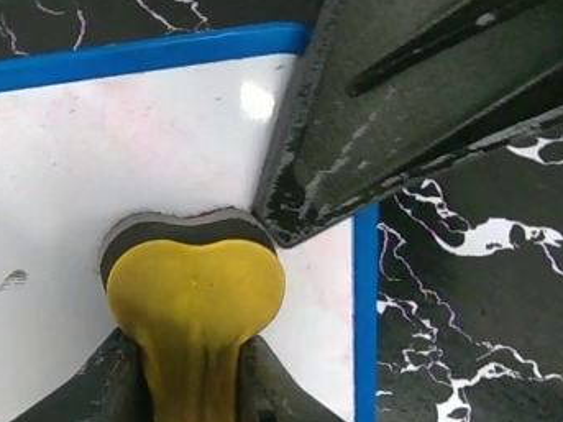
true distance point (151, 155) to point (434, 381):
177 mm
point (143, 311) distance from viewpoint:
124 mm
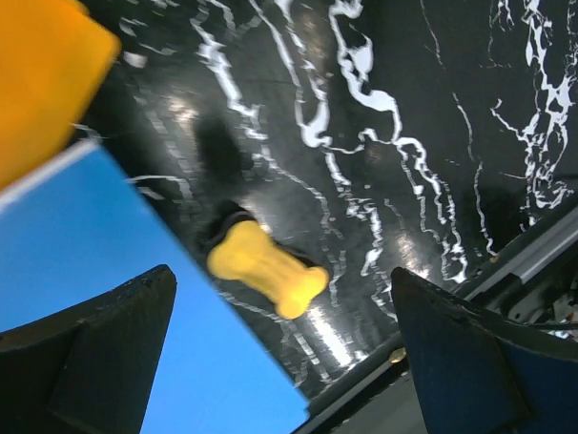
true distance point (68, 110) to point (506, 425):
197 mm
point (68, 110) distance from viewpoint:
171 mm
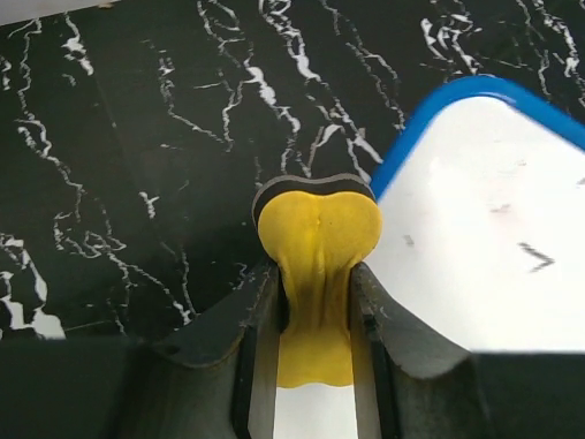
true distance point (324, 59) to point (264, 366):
251 mm
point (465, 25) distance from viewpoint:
336 mm
